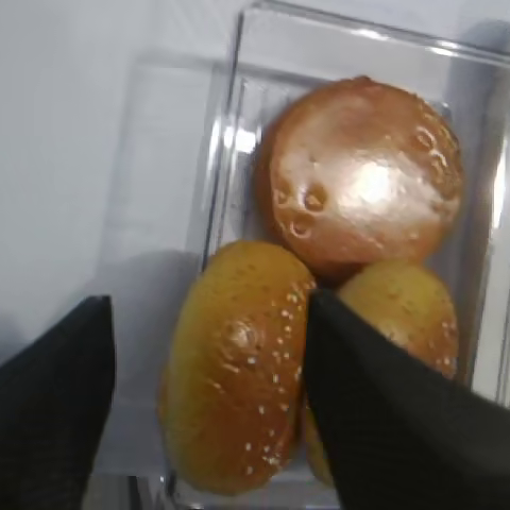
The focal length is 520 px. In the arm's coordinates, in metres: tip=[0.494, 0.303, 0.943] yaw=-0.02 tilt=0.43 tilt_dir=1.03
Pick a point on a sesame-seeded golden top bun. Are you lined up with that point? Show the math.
Sesame-seeded golden top bun: at (237, 377)
Spot straight below the gripper: (177, 320)
Error right in the image ≈ 0.016 m
Error up in the image ≈ -0.017 m
Image right, in the arm's axes = (cos(yaw), sin(yaw)) = (cos(-0.02), sin(-0.02)) = (1.000, -0.020)
Image up, in the arm's axes = (-sin(yaw), cos(yaw)) = (0.020, 1.000)
Move = error right × image right + error up × image up = 0.016 × (1.000, -0.020) + (-0.017) × (0.020, 1.000) = (0.016, -0.017) m
Target = tip + move = (0.494, 0.303) + (0.016, -0.017) = (0.510, 0.286) m
Distance to move = √(0.016² + (-0.017)²) = 0.023 m
Lined up (within 0.02 m)? 0.023 ≥ 0.02, so no
